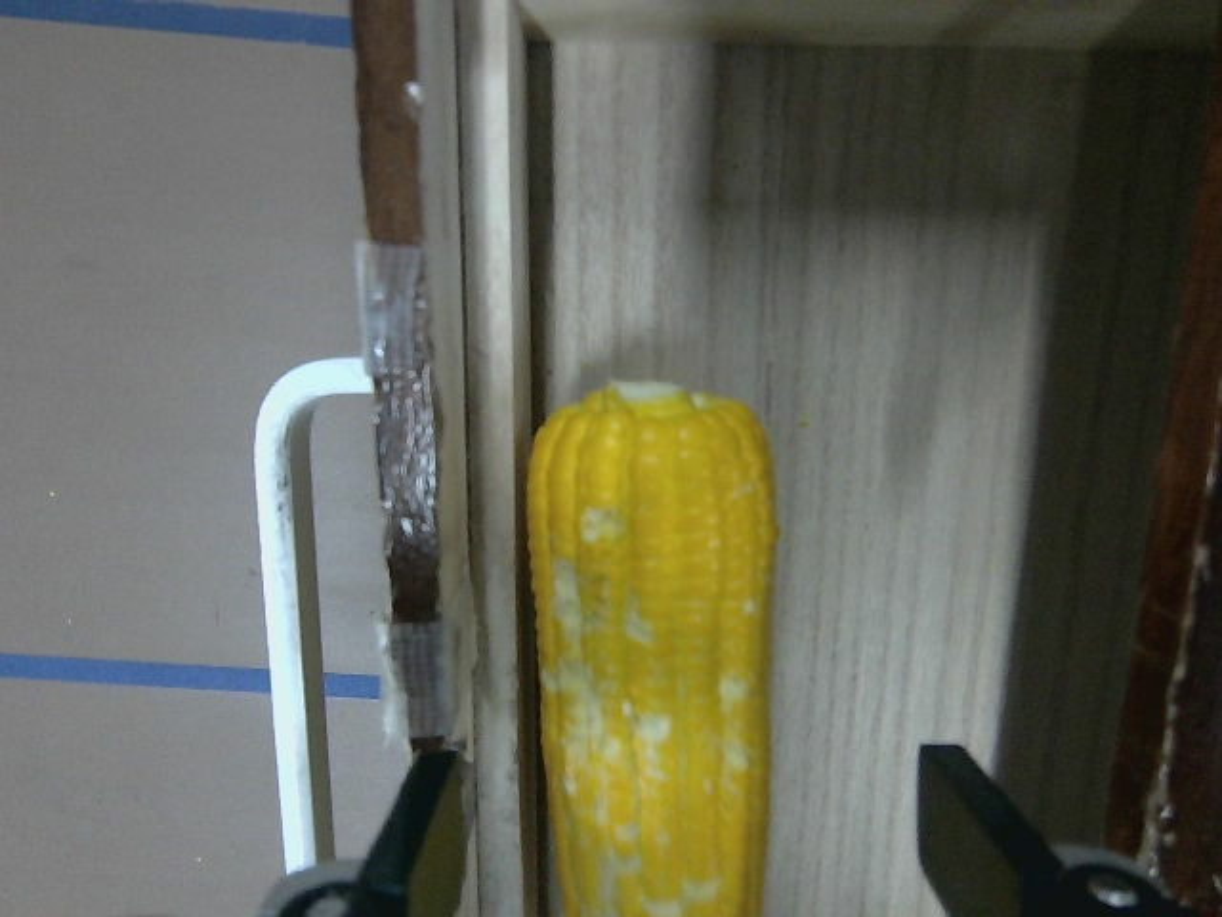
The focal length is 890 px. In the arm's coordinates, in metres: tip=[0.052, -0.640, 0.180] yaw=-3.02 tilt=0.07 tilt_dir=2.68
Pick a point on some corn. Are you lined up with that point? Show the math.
Corn: pixel (652, 476)
Where the gripper would land: (673, 733)
Offset right in the image ≈ -0.003 m
Offset up in the image ≈ 0.053 m
Image right, in the arm's axes = (cos(yaw), sin(yaw)) = (cos(-3.02), sin(-3.02)) = (-0.993, -0.121)
Image up, in the arm's axes = (-sin(yaw), cos(yaw)) = (0.121, -0.993)
Move = offset right × image right + offset up × image up = -0.003 × (-0.993, -0.121) + 0.053 × (0.121, -0.993) = (0.009, -0.052) m
Target = tip + move = (0.052, -0.640) + (0.009, -0.052) = (0.061, -0.692) m
Distance to move = √(0.009² + (-0.052)²) = 0.053 m
Lined up (within 0.02 m)? 0.053 ≥ 0.02, so no
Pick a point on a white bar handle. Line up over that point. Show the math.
White bar handle: pixel (287, 411)
Where the gripper would land: (673, 733)
Offset right in the image ≈ -0.076 m
Offset up in the image ≈ 0.066 m
Image right, in the arm's axes = (cos(yaw), sin(yaw)) = (cos(-3.02), sin(-3.02)) = (-0.993, -0.121)
Image up, in the arm's axes = (-sin(yaw), cos(yaw)) = (0.121, -0.993)
Move = offset right × image right + offset up × image up = -0.076 × (-0.993, -0.121) + 0.066 × (0.121, -0.993) = (0.083, -0.056) m
Target = tip + move = (0.052, -0.640) + (0.083, -0.056) = (0.135, -0.696) m
Distance to move = √(0.083² + (-0.056)²) = 0.100 m
Lined up before moving (within 0.02 m)? 0.100 ≥ 0.02, so no
